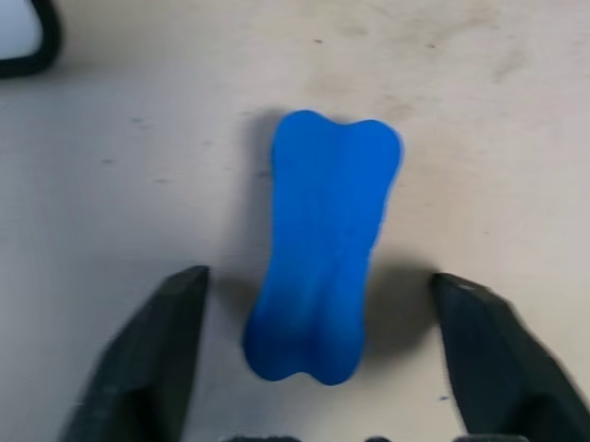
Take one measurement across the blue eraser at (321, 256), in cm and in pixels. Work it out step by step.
Actual size ≈ 6.4 cm
Edges: (304, 371), (341, 124)
Apparent size = √((341 - 304)² + (371 - 124)²) = 250 px
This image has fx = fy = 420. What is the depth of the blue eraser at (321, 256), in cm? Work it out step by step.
Distance = focal length · actual size / apparent size = 420 · 6.4 / 250 = 10.8 cm
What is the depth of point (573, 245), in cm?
10.9
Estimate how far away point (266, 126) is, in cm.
11.4
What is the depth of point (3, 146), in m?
0.12
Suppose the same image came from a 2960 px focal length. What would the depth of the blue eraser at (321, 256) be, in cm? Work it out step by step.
Distance = focal length · actual size / apparent size = 2960 · 6.4 / 250 = 75.8 cm
